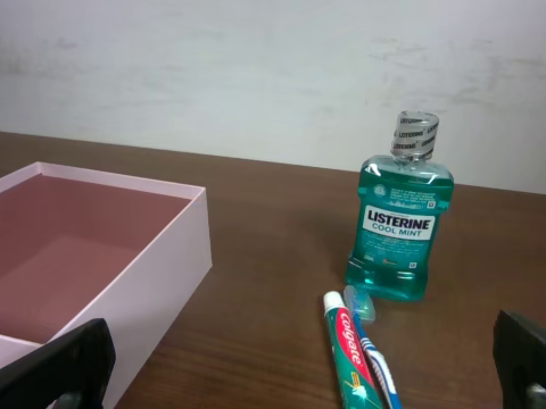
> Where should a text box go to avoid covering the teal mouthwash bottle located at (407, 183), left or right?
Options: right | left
left
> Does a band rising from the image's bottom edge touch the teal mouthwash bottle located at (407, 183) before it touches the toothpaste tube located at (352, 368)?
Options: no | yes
no
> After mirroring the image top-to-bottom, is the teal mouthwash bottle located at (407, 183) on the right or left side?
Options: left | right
right
